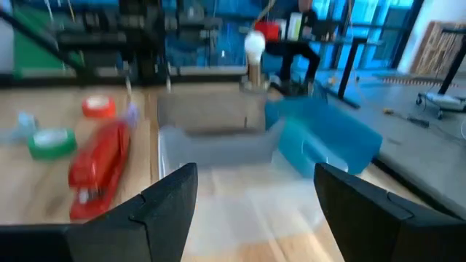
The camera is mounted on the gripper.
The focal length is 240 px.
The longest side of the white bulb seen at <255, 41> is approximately 9.1 cm.
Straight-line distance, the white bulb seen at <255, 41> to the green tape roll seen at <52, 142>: 51.8 cm.
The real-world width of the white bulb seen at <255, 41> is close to 5.5 cm.
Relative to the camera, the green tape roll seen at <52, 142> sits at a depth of 36.4 cm.
